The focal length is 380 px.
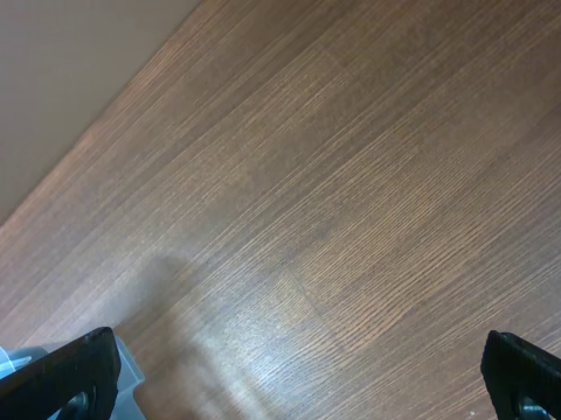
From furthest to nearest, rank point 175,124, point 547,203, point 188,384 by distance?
point 175,124, point 188,384, point 547,203

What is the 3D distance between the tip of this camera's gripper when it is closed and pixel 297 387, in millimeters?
292

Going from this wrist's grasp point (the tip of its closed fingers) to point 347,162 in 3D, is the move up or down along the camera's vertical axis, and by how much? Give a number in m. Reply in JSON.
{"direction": "up", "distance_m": 0.079}

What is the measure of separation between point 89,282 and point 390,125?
373mm

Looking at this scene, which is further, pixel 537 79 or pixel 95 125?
pixel 95 125

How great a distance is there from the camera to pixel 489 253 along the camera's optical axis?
307 mm

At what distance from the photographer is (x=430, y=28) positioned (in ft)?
1.114

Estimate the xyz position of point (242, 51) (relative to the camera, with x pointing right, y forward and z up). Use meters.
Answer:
(-0.039, 0.405, 0.168)

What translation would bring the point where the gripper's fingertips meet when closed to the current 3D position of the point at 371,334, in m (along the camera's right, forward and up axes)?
(0.075, 0.241, -0.077)

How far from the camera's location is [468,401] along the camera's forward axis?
304 millimetres

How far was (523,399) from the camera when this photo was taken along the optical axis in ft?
0.255

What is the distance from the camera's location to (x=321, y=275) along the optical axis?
35.6 centimetres

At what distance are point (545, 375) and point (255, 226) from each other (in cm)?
32.4

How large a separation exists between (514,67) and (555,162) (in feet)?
0.296

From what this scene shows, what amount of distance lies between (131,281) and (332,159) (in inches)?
10.12

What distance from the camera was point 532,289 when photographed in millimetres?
294

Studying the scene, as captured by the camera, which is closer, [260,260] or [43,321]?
[260,260]

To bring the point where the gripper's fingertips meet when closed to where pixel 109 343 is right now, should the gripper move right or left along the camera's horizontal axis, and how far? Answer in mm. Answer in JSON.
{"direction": "left", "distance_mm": 48}

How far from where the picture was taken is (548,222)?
0.963 feet

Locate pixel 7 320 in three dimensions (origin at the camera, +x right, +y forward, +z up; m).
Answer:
(-0.331, 0.486, -0.135)

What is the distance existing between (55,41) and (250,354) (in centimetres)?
34.6

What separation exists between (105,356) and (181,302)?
326 mm

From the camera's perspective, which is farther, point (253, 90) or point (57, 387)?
point (253, 90)

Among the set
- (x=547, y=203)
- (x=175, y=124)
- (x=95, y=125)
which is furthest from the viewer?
(x=95, y=125)

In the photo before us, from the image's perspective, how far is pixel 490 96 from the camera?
0.317 metres

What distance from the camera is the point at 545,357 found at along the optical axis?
0.072 meters

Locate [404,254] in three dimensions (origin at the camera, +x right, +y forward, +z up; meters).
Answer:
(0.111, 0.331, -0.040)
